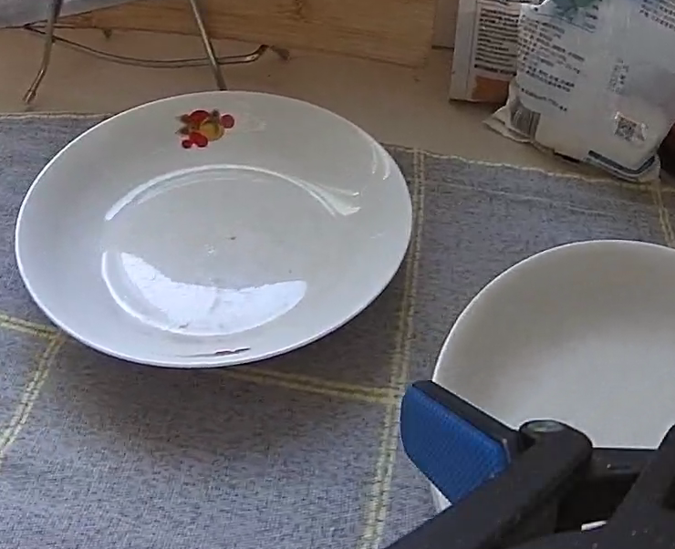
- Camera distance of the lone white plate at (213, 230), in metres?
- 0.327 m
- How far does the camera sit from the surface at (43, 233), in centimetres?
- 29.4 cm
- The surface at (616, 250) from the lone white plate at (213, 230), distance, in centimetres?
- 18.9 cm
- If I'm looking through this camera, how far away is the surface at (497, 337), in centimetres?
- 26.9 cm
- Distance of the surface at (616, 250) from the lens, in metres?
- 0.278 m
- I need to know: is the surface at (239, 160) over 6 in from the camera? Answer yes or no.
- Yes
